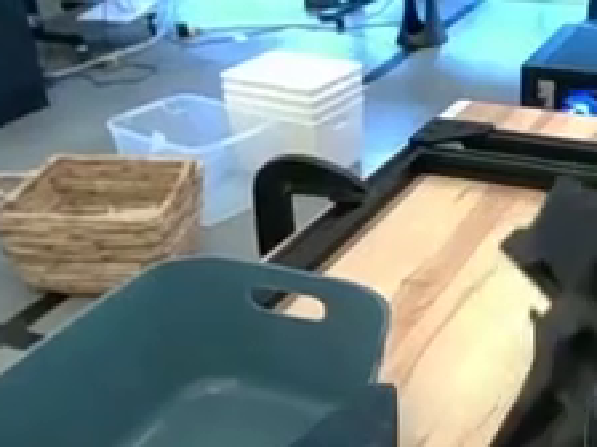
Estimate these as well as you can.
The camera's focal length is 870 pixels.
depth to the spot at [329, 51] - 13.7 feet
3D distance between the spot at [14, 22] and the spot at [329, 51] - 4.5 feet
3D dist the spot at [147, 208] to the spot at [201, 294] - 6.0 feet
the spot at [99, 62] depth value - 14.4 feet
distance from the spot at [377, 243] to the spot at [347, 9] - 13.7 feet
depth to the spot at [14, 22] - 12.0 feet
the spot at [347, 9] depth (from camera) - 15.3 feet
